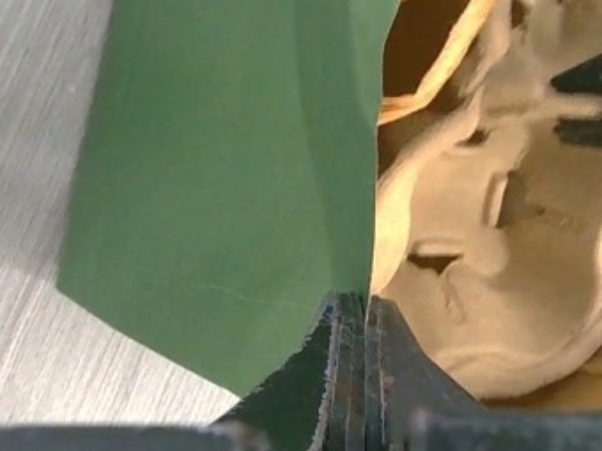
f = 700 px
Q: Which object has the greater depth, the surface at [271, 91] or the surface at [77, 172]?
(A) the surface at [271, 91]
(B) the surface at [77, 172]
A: B
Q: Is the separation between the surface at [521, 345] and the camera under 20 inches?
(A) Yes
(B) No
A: A
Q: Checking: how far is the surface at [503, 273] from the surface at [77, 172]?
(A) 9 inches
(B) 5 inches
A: A
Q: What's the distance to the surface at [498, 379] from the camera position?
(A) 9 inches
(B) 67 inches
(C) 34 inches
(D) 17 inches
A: A
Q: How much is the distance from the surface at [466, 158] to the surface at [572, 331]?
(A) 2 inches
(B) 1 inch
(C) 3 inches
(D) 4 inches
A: C
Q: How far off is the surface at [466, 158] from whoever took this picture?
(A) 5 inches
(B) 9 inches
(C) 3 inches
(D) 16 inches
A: B
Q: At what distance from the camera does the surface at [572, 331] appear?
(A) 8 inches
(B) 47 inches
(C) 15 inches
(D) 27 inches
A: A
